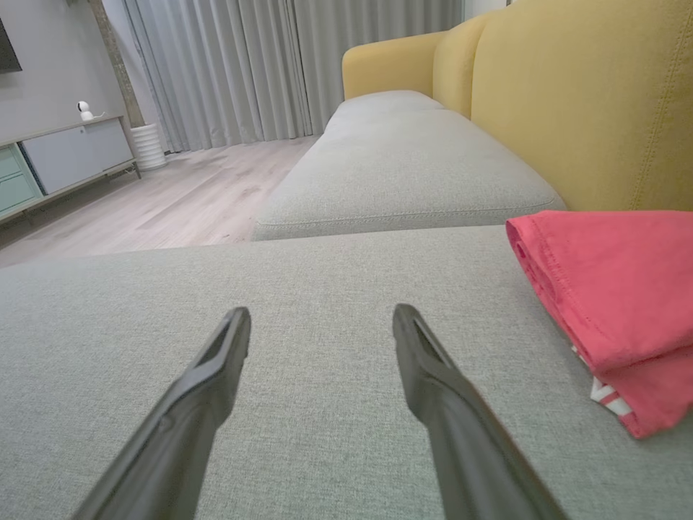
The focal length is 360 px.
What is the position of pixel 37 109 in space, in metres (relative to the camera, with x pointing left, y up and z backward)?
(2.145, 1.057, -2.320)

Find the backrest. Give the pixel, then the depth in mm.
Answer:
[619,100], 527 mm

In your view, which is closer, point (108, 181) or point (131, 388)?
point (131, 388)

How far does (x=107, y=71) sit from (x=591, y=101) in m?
3.732

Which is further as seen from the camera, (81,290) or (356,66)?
(356,66)

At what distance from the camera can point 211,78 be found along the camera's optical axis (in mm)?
3517

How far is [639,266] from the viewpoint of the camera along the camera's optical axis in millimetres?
223

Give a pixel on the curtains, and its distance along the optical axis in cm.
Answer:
(259,73), 346.8 cm

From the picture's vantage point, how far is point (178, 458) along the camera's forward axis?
2.23 inches

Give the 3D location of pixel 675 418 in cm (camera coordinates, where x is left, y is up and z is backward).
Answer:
(-16.0, -7.7, -17.2)

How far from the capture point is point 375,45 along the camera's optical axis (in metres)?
2.654

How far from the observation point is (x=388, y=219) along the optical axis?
1.971 ft

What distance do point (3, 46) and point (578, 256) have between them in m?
3.187

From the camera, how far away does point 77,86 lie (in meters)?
2.679

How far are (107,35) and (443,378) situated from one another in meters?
3.885

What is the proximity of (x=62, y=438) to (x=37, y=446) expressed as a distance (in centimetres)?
1.7

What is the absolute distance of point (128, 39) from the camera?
10.911 feet

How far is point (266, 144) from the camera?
3547 mm

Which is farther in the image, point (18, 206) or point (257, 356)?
point (18, 206)
